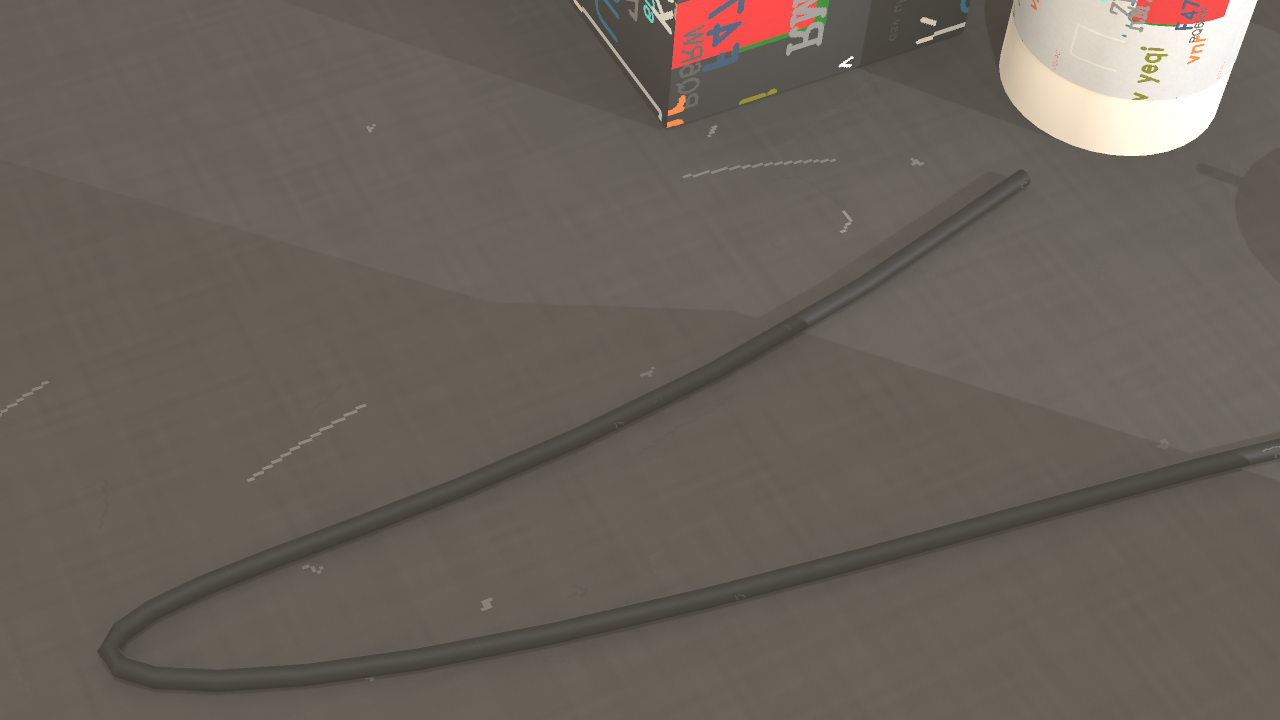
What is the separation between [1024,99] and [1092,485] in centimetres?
9.6

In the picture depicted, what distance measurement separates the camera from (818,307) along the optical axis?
37.3cm

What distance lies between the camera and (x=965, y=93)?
16.44 inches

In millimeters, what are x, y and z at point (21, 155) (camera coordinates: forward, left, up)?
(392, 119, 39)

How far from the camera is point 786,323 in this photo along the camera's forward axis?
37.0cm

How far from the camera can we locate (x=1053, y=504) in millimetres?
347

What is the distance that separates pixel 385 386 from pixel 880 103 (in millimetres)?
122

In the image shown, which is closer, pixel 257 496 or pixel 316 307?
pixel 257 496

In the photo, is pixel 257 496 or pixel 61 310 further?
pixel 61 310

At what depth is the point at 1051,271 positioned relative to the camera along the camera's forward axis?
1.268 ft

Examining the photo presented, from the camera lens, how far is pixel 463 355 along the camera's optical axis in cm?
36.6

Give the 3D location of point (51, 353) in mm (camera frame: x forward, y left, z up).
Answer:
(361, 104, 1)

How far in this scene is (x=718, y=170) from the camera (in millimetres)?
399

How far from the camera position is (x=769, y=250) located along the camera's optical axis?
0.386 m

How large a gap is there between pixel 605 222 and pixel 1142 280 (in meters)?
0.102

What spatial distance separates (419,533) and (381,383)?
1.31 inches

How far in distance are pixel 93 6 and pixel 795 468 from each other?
180 millimetres

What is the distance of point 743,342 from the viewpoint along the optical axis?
1.217 ft

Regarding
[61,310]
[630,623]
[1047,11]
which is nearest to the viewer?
[630,623]

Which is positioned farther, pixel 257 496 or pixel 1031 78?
pixel 1031 78

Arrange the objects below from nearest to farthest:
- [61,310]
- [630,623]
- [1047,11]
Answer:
[630,623] < [61,310] < [1047,11]

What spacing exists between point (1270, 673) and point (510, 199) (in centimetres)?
16.3

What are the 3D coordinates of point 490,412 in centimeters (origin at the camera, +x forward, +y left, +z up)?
(35.8, 2.6, -0.9)
